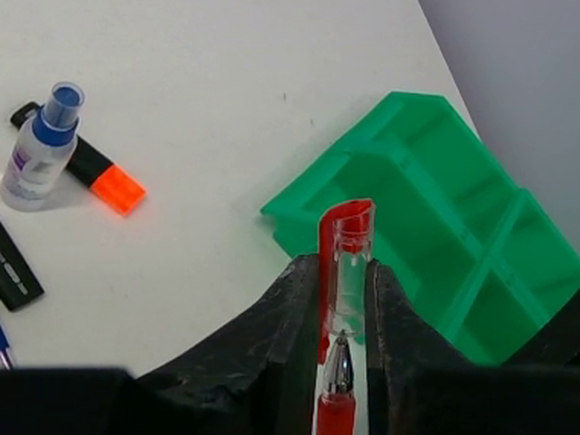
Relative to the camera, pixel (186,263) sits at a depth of 48.5 cm.
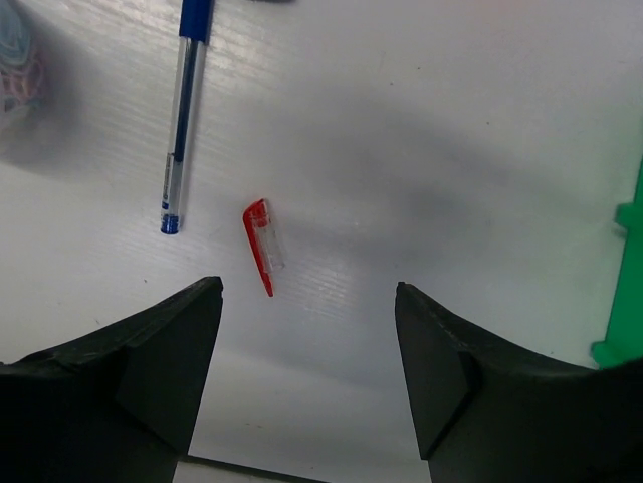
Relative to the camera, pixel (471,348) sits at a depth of 8.3 cm.
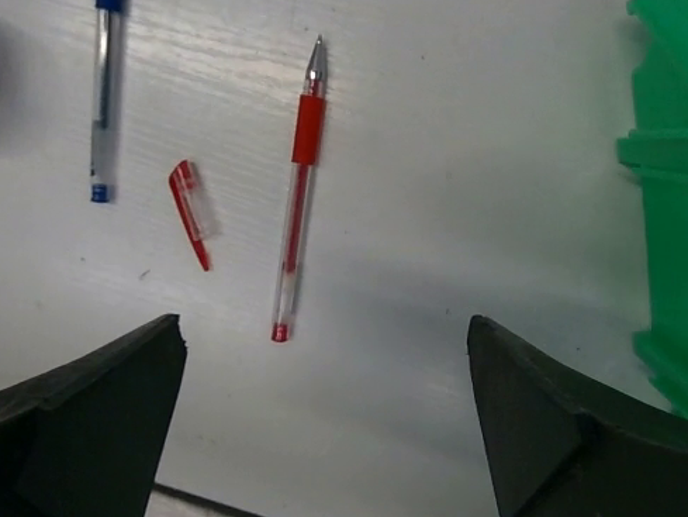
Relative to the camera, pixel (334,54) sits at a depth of 23.7 cm.
